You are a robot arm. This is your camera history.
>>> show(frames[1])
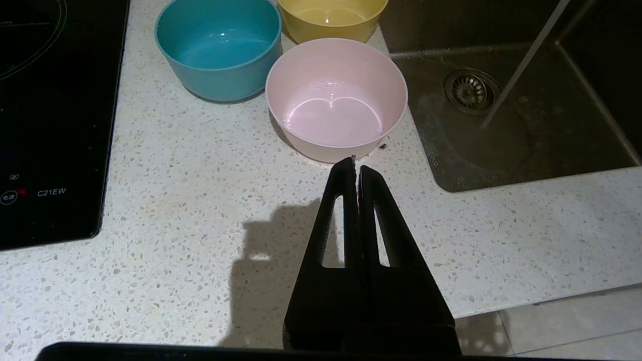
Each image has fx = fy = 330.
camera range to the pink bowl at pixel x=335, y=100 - 321 millimeters
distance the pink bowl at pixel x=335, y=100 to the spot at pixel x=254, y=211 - 137 millimeters
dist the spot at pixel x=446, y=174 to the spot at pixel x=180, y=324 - 251 millimeters
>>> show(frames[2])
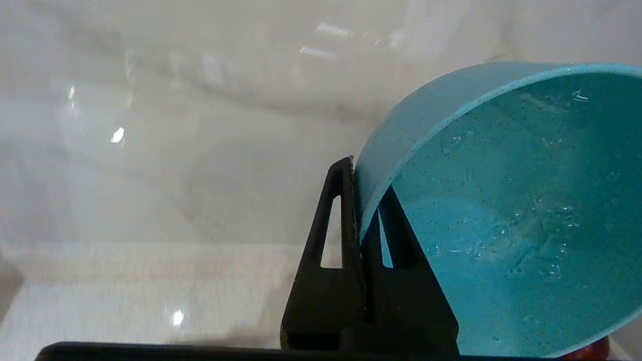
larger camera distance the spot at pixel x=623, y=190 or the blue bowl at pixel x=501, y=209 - the blue bowl at pixel x=501, y=209
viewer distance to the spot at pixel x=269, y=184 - 430 millimeters
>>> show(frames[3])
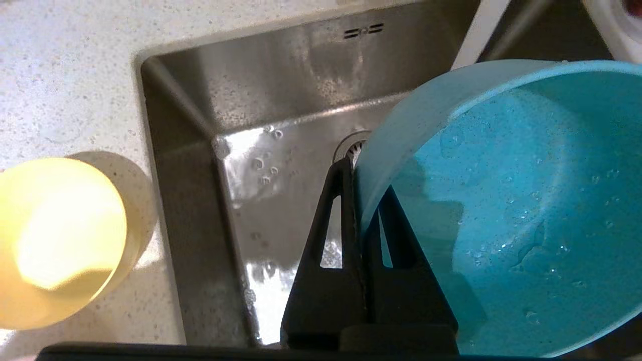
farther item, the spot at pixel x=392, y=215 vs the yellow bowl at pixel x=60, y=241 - the yellow bowl at pixel x=60, y=241
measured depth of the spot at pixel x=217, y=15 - 351 millimeters
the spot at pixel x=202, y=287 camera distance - 328 millimeters
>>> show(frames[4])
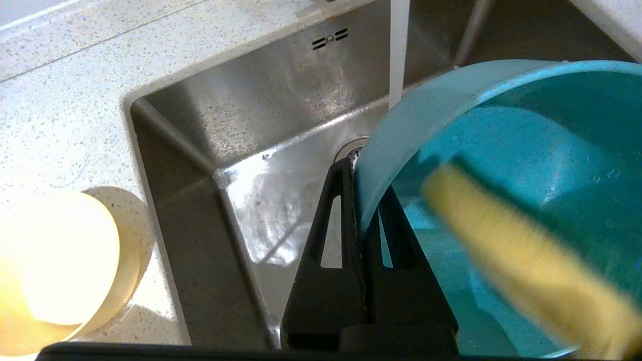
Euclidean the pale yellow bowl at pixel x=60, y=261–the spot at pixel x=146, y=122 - 173 millimeters
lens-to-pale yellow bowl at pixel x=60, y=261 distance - 288 millimeters
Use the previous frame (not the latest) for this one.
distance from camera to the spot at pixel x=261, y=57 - 380 millimeters
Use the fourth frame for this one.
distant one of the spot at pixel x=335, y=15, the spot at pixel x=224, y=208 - the spot at pixel x=224, y=208
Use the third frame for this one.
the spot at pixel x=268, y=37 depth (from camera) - 354 millimeters
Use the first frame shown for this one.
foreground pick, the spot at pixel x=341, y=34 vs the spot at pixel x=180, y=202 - the spot at pixel x=180, y=202
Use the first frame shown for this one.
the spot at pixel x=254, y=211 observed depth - 267 millimeters
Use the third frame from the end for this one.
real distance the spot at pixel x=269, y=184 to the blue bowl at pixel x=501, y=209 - 313 millimeters
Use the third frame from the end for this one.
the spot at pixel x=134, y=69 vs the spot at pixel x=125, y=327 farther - the spot at pixel x=125, y=327
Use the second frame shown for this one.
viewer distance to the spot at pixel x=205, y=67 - 338 millimeters
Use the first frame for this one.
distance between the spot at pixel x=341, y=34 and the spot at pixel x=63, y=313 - 328 millimeters
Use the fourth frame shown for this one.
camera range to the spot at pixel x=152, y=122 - 393 millimeters
